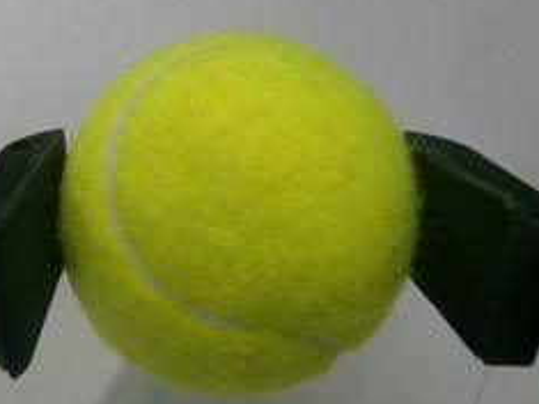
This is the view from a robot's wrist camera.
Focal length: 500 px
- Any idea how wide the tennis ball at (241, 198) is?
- 6.7 cm
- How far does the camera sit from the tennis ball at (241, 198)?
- 8.3 cm
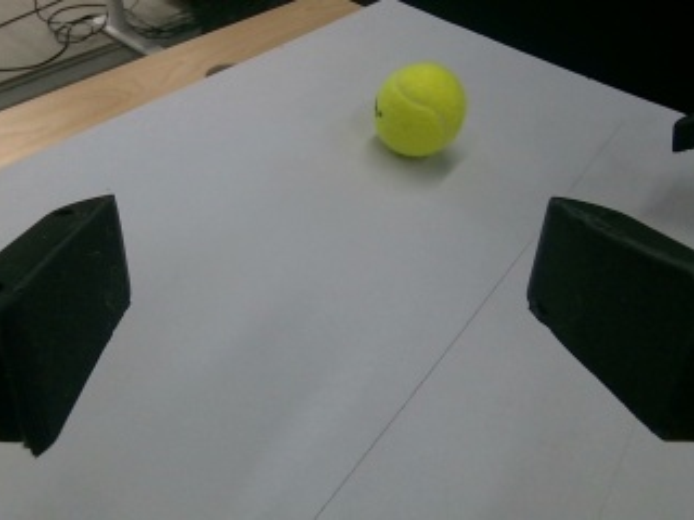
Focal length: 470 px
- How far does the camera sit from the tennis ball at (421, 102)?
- 32.0 cm
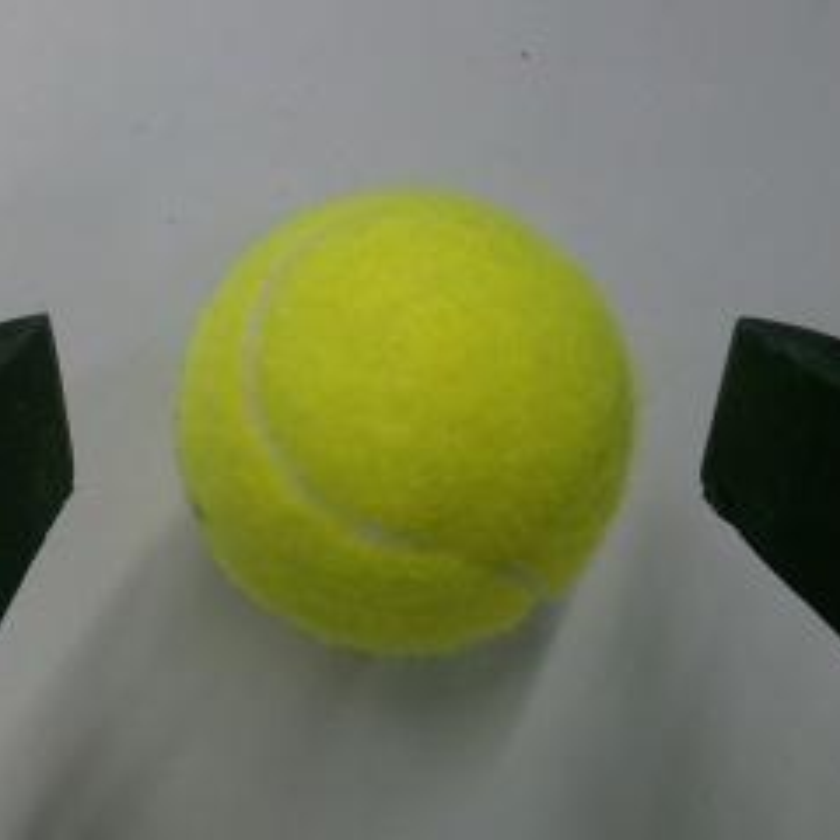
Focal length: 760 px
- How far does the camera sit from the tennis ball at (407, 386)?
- 8.6 cm
